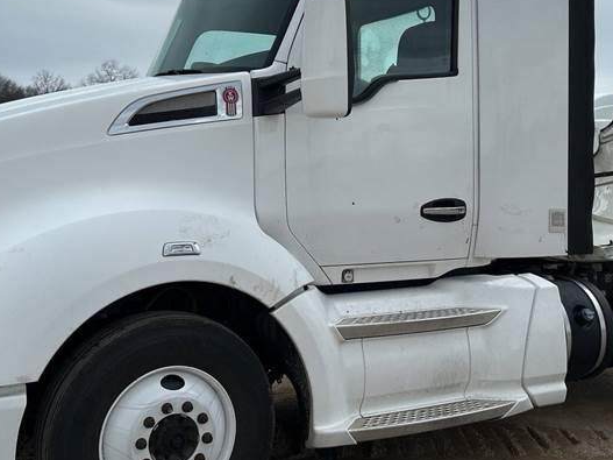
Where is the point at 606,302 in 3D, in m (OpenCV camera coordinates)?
(1.89, 0.45, 5.23)

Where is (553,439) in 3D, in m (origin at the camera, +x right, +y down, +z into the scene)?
(1.56, 1.32, 5.33)

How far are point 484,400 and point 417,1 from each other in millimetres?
2167

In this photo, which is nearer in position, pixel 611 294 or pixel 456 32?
pixel 456 32

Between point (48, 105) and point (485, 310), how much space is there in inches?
95.9

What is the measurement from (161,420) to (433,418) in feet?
4.56

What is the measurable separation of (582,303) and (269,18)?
2513 mm

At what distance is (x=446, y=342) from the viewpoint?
4351 millimetres

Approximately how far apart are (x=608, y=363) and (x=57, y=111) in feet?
12.6

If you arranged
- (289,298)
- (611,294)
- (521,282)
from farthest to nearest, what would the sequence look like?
(611,294) → (521,282) → (289,298)

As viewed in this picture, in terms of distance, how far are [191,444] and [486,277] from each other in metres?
1.93

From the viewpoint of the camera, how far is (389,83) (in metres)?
4.35

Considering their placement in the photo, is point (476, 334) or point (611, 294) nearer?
point (476, 334)

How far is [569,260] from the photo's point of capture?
520 cm

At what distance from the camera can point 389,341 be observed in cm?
421

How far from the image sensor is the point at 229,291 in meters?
4.00

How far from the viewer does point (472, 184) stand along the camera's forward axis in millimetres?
4629

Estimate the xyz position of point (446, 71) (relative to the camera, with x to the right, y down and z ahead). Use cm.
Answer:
(76, -86, 452)

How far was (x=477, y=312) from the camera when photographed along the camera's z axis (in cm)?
444

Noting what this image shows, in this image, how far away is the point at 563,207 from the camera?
4887 mm

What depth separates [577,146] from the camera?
16.0 feet

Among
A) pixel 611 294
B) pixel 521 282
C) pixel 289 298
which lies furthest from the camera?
pixel 611 294

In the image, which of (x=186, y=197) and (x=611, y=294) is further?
(x=611, y=294)
